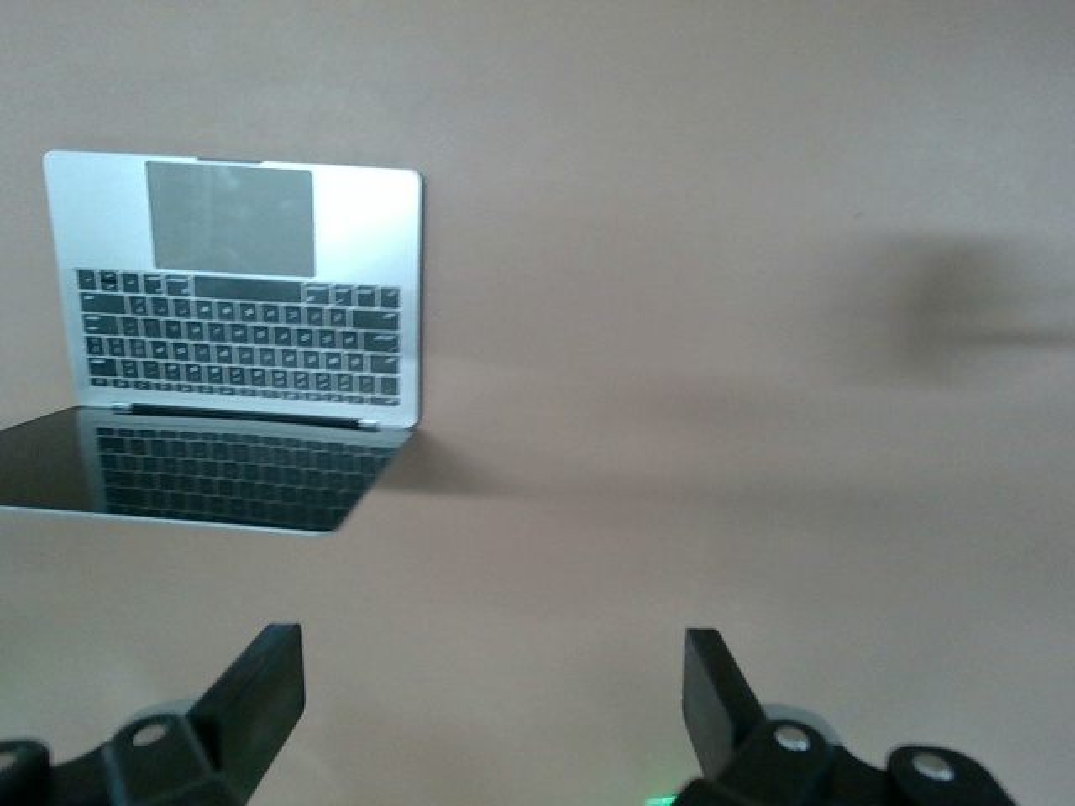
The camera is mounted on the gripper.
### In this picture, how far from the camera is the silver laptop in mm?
547

